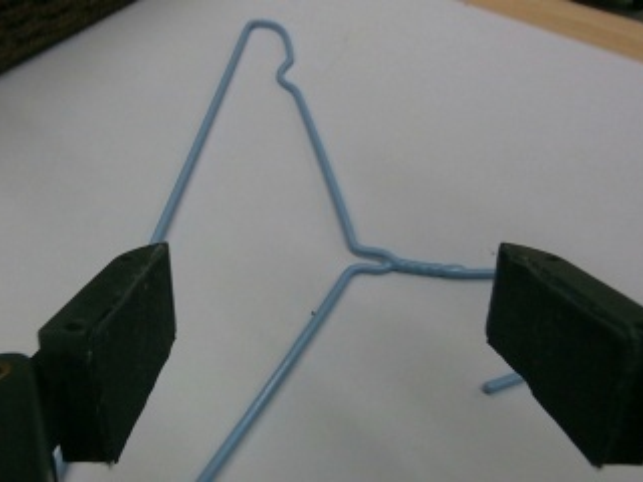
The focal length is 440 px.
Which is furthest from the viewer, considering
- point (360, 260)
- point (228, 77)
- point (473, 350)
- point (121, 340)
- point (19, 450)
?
point (228, 77)

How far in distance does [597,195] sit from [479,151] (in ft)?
0.210

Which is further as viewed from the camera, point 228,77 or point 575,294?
point 228,77

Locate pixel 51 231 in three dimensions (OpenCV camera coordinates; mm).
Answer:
(-140, -5, 217)

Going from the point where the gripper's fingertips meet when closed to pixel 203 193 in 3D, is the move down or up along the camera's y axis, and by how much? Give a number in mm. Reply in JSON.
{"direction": "up", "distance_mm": 32}

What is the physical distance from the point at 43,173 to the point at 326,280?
0.175 m

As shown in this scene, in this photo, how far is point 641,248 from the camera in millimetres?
221

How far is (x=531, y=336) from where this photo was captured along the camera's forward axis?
0.088 meters

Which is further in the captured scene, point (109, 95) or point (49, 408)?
point (109, 95)

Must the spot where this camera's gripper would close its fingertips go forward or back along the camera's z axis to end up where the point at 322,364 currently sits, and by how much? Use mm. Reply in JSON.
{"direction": "forward", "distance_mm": 71}

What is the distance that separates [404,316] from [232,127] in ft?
0.500

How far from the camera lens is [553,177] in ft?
0.806

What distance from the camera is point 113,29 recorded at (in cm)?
32.3

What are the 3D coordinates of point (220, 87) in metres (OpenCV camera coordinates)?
(-0.067, -0.101, 0.282)

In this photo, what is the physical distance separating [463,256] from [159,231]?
0.151 metres

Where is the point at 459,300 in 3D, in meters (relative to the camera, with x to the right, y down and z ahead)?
(0.062, 0.027, 0.202)

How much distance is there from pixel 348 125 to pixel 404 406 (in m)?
0.164

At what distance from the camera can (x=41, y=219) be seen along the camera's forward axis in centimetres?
22.1

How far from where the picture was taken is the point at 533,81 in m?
0.292

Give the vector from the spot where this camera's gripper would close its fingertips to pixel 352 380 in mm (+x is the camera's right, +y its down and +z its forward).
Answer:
(11, 51, 68)

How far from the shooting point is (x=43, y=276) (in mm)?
203

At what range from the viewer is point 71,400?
2.44 inches

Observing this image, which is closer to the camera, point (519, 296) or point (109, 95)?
point (519, 296)

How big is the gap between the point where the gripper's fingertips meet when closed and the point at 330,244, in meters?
0.105

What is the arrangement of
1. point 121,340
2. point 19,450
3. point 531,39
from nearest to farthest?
1. point 19,450
2. point 121,340
3. point 531,39

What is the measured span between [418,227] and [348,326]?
0.065 metres

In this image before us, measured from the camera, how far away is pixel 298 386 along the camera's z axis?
0.178m
